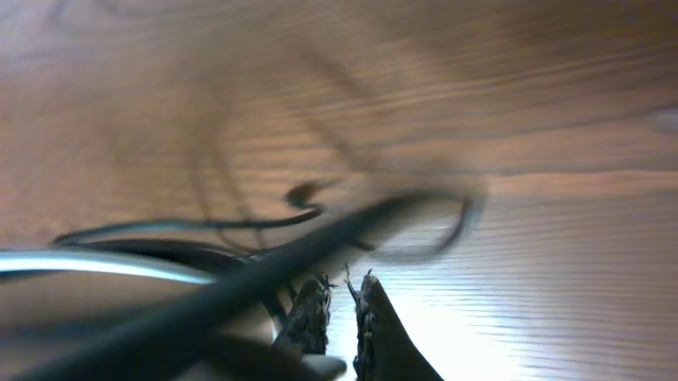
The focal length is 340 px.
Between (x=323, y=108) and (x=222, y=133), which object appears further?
(x=222, y=133)

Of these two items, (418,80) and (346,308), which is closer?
(418,80)

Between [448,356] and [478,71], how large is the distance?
0.203m

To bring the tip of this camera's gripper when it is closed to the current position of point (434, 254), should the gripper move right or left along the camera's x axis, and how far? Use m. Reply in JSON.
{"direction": "right", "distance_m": 0.072}

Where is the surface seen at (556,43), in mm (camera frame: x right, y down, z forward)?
(141, -93, 218)

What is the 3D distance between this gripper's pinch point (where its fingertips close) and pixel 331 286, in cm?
19.1

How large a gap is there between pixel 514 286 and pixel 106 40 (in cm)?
45.5

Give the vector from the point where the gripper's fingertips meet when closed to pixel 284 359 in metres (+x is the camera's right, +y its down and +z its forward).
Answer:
(-0.009, -0.005, -0.034)

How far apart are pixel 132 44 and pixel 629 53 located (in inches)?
16.59

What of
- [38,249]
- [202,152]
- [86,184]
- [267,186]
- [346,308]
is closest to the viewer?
[346,308]

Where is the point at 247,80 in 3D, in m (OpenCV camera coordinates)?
(-0.078, -0.096, 0.305)

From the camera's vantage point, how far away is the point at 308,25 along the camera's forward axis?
281 millimetres

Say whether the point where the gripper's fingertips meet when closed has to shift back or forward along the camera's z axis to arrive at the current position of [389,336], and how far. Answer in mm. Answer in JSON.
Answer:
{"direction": "back", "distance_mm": 31}

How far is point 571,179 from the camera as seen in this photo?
0.217 m

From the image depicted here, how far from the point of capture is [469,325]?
24.2 centimetres

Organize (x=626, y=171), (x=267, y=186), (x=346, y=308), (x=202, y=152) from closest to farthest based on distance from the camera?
(x=626, y=171)
(x=346, y=308)
(x=267, y=186)
(x=202, y=152)

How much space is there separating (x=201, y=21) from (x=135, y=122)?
0.416 ft

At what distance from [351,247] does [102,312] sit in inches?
12.51

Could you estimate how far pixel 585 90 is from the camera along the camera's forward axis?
21.3 cm

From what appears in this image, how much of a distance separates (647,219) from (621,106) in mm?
70

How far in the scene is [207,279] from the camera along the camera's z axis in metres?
0.325

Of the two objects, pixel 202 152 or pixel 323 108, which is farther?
pixel 202 152

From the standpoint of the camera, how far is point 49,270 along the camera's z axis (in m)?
0.421

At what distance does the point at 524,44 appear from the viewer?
22.4cm

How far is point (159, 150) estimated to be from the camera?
0.346 meters

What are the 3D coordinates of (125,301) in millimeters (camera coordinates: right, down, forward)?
(-231, 124, 375)

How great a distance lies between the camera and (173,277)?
13.33 inches
